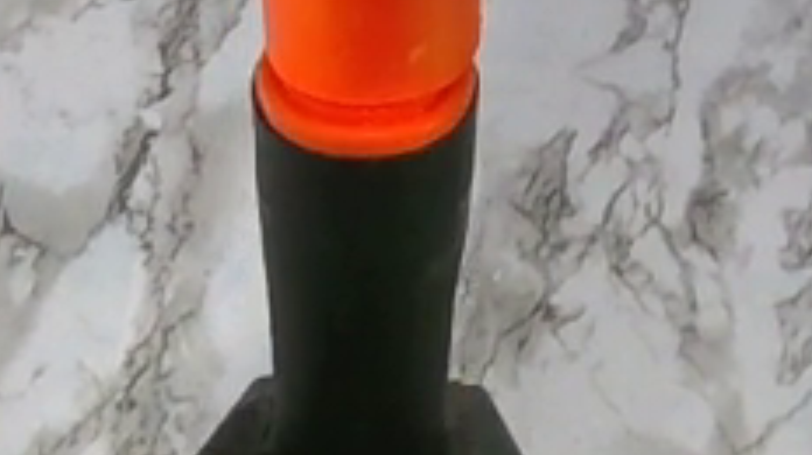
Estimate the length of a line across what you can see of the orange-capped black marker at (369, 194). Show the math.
True span ≈ 1.5 cm
Opposite edges: (262, 199), (468, 191)
Span in the image = sqrt((468 - 262)^2 + (199 - 191)^2) = 206 px
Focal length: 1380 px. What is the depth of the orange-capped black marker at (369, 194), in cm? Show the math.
Depth = focal length * true span / span in the image = 1380 * 1.5 / 206 = 10.0 cm
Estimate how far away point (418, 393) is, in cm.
11.0
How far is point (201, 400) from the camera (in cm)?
34.4
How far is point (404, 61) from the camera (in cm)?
9.2
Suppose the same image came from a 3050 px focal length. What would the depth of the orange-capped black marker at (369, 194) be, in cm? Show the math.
Depth = focal length * true span / span in the image = 3050 * 1.5 / 206 = 22.2 cm
